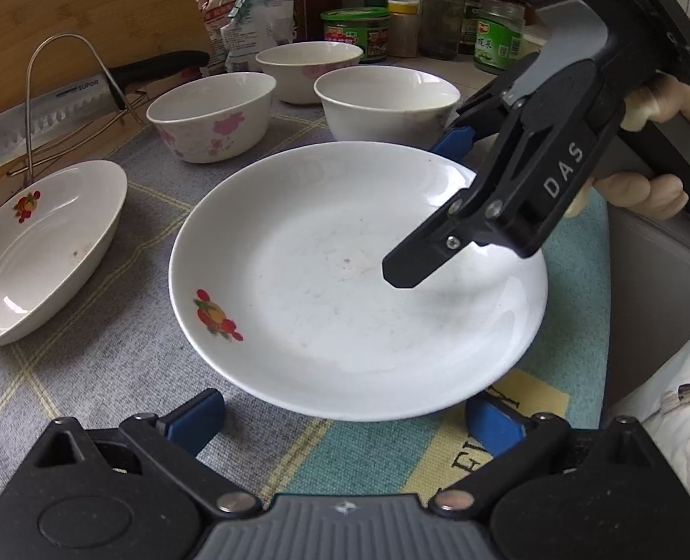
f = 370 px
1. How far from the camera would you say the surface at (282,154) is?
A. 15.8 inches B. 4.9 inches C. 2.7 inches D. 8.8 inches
D.
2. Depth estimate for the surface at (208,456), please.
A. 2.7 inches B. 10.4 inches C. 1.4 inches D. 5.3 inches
D.
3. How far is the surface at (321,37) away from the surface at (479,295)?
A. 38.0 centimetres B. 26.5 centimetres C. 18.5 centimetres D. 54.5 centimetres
D.
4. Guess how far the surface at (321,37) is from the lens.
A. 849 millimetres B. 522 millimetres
B.
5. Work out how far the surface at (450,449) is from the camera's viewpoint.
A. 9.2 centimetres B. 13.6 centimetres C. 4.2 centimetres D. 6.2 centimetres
B.
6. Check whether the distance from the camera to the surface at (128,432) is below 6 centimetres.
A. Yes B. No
B.
